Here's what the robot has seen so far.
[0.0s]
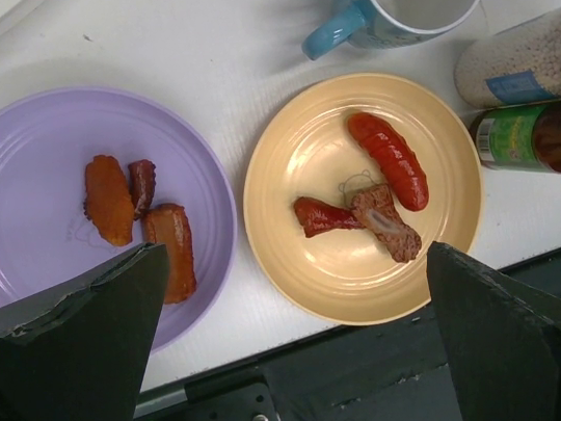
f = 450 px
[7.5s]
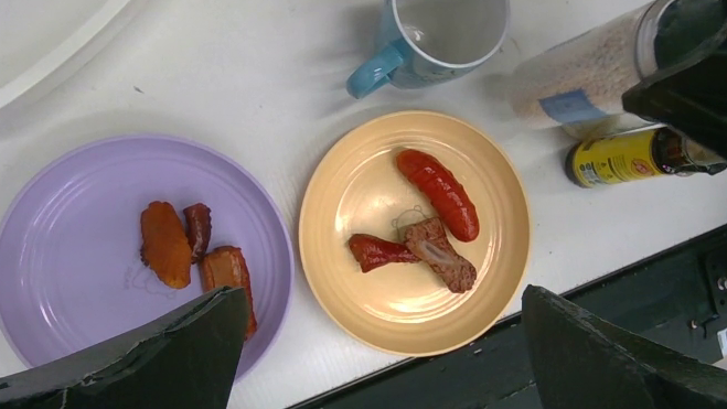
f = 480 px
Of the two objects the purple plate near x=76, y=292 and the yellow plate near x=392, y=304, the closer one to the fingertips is the yellow plate.
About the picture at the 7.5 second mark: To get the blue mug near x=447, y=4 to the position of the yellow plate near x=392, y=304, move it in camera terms 0.041 m left, 0.231 m down and 0.045 m forward.
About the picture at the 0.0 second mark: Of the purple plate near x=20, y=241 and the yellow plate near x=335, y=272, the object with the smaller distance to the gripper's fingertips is the yellow plate.
